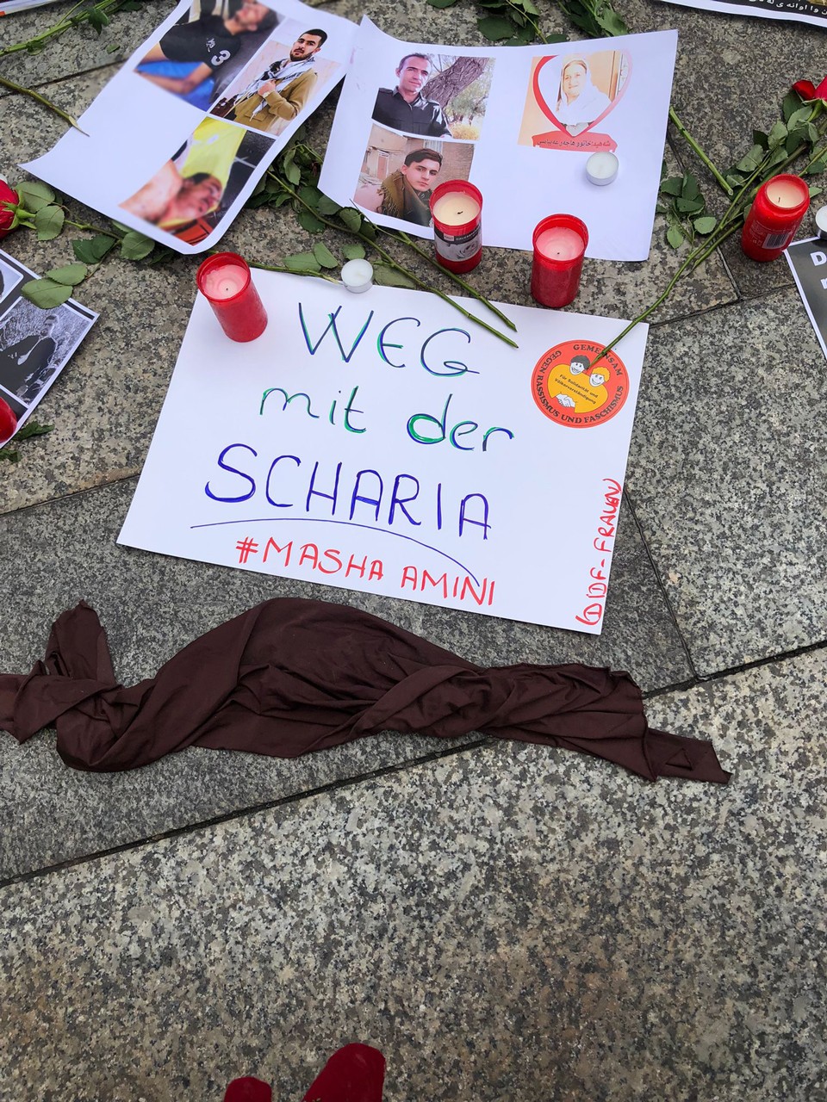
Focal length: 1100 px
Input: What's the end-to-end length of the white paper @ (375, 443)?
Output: I'd guess 443 millimeters.
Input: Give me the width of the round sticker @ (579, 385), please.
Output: Looks like 92 millimeters.
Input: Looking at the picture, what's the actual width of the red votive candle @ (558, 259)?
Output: About 46 millimeters, judging by the image.
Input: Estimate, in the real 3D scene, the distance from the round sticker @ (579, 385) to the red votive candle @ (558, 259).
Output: I'd say 118 millimeters.
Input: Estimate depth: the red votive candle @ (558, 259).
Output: That's 1015 millimeters.
